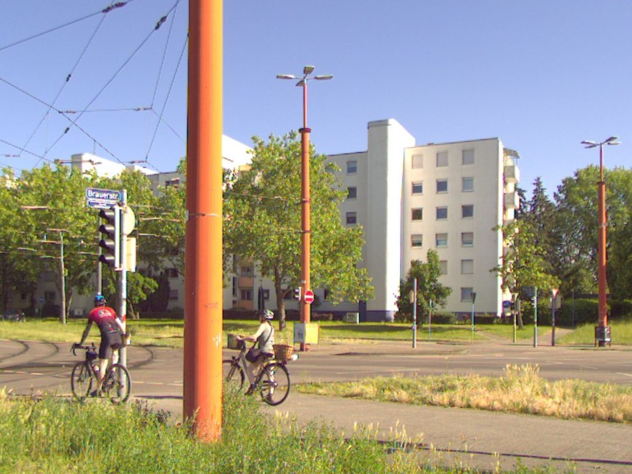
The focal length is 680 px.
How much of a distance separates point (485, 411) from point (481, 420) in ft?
3.10

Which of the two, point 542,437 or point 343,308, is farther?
point 343,308

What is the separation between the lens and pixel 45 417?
7.43 m

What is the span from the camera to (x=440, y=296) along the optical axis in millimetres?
62448

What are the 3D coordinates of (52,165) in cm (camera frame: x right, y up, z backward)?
(-2110, 552, -5287)

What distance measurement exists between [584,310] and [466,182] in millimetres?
16949

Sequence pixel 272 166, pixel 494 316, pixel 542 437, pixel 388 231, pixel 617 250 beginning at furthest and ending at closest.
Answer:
pixel 617 250 > pixel 388 231 > pixel 494 316 > pixel 272 166 > pixel 542 437

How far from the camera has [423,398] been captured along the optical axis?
12.1 metres

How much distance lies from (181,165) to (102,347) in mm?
5154

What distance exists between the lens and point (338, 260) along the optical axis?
5409 centimetres

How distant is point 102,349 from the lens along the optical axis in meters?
11.5

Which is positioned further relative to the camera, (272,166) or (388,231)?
(388,231)

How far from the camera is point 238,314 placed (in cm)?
7679

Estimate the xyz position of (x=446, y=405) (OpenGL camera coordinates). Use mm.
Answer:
(2120, -2668, -11223)

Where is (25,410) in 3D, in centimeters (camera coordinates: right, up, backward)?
(-353, -201, -778)

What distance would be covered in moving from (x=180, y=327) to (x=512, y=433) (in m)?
4.38

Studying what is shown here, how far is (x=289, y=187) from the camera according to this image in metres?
54.3

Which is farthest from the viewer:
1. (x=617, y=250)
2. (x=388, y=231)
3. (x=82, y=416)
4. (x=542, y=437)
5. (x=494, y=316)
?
(x=617, y=250)

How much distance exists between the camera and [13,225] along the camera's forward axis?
188 feet

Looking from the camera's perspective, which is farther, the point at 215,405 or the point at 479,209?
the point at 479,209

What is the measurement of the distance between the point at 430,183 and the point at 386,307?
13946mm

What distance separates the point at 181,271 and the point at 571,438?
5.09 meters

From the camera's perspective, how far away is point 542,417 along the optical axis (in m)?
9.93
